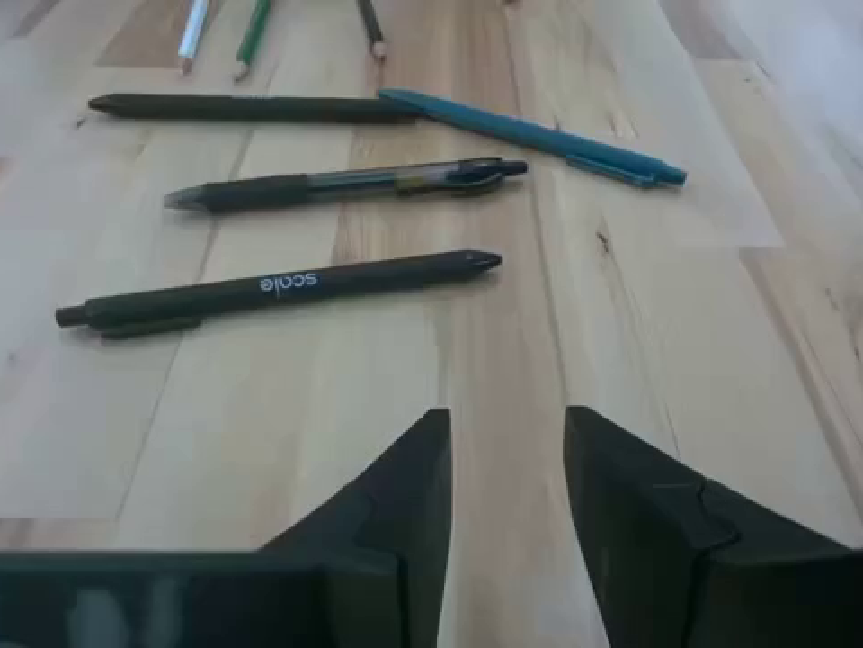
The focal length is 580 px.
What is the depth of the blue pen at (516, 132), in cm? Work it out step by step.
True size ≈ 14.3 cm
Edge pixels: (380, 90), (682, 183)
Size in pixels = √((682 - 380)² + (183 - 90)²) = 316 px
Distance = focal length · true size / size in pixels = 580 · 14.3 / 316 = 26.2 cm
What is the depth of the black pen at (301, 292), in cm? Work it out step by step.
True size ≈ 14.2 cm
Edge pixels: (60, 324), (493, 267)
Size in pixels = √((493 - 60)² + (324 - 267)²) = 437 px
Distance = focal length · true size / size in pixels = 580 · 14.2 / 437 = 18.8 cm
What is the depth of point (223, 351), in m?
0.184
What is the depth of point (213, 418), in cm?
17.0
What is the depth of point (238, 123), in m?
0.261
